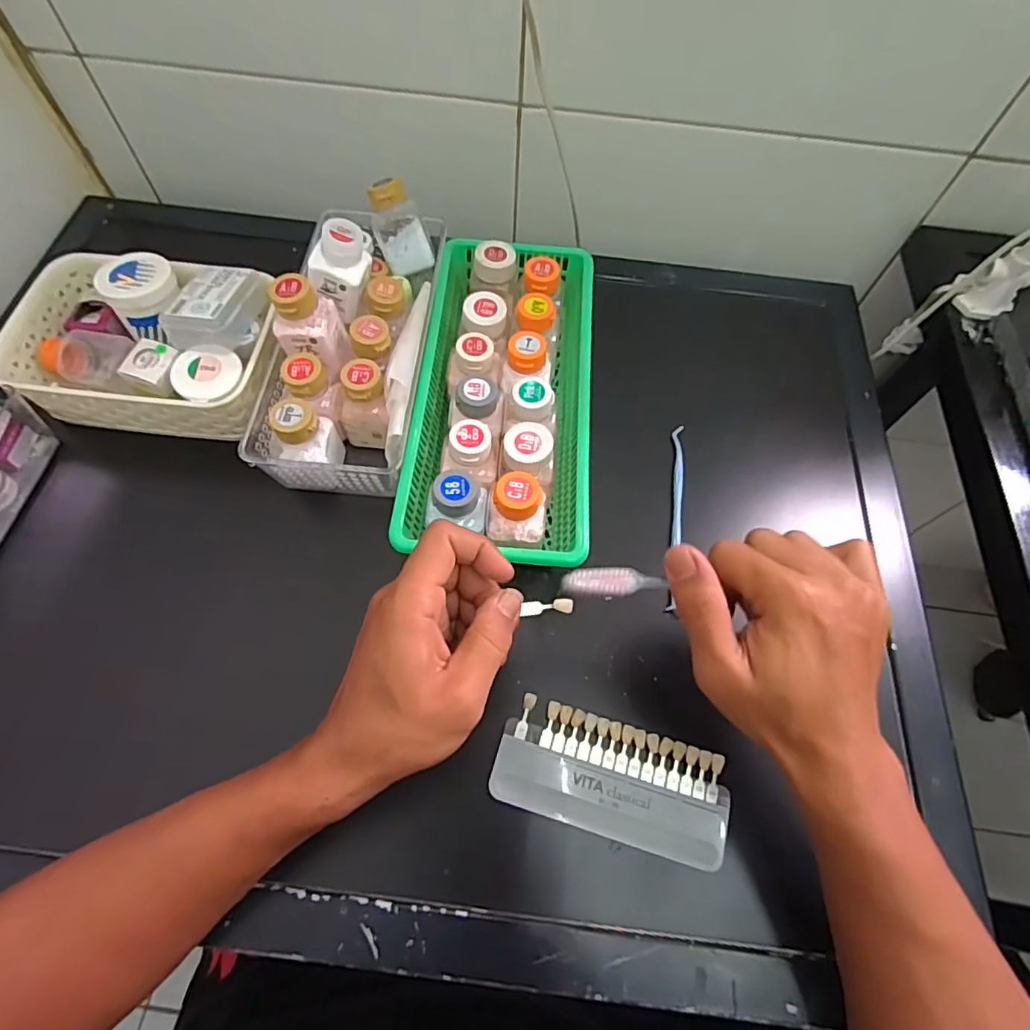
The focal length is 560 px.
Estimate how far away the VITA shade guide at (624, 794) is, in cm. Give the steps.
Edge pixels: (498, 744), (729, 820)
Real size ≈ 15.5 cm
Apparent size = √((729 - 498)² + (820 - 744)²) = 243 px
Distance = focal length · real size / apparent size = 560 · 15.5 / 243 = 35.7 cm
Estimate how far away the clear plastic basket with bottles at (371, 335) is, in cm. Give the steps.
Edge pixels: (379, 181), (316, 491)
Real size ≈ 24.9 cm
Apparent size = √((379 - 316)² + (491 - 181)²) = 316 px
Distance = focal length · real size / apparent size = 560 · 24.9 / 316 = 44.1 cm
